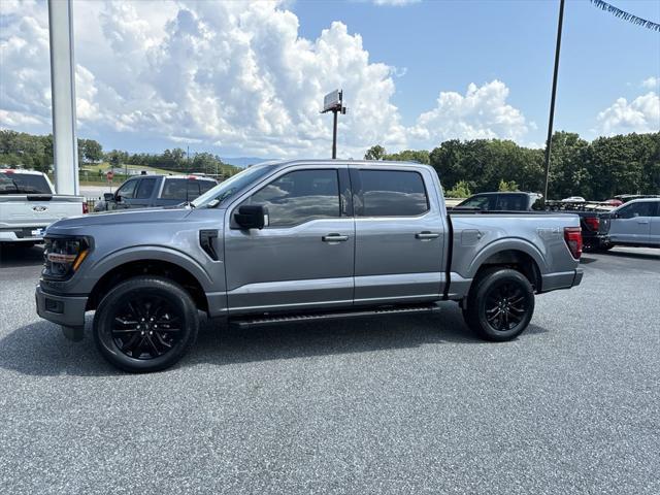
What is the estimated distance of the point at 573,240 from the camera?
17.8 ft

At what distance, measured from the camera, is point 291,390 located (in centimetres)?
382

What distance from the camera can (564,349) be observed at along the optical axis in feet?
16.4

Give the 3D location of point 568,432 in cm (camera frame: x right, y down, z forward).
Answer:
(163, 126, 322)

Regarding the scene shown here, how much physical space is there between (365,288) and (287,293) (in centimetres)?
79

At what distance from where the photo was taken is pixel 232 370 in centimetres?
420

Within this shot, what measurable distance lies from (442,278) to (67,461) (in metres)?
3.60

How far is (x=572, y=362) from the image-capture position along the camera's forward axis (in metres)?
4.59

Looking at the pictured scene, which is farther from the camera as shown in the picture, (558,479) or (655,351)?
(655,351)

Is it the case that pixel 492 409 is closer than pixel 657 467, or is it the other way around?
pixel 657 467

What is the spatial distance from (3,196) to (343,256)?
23.6ft

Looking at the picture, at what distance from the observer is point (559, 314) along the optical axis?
648 centimetres

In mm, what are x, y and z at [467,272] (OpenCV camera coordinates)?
(1464, 269, 5031)

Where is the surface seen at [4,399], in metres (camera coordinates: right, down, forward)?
(-2.43, 1.14, 3.53)

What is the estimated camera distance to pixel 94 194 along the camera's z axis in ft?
121

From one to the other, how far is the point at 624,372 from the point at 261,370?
331 cm

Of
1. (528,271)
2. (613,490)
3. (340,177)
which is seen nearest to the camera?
(613,490)

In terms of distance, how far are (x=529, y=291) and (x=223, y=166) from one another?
48584mm

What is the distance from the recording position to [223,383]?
3932 millimetres

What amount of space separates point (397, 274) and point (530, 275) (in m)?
1.77

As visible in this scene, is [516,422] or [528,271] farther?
[528,271]

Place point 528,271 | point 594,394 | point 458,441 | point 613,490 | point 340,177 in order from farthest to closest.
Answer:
point 528,271
point 340,177
point 594,394
point 458,441
point 613,490

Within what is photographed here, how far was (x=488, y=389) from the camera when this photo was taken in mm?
3906
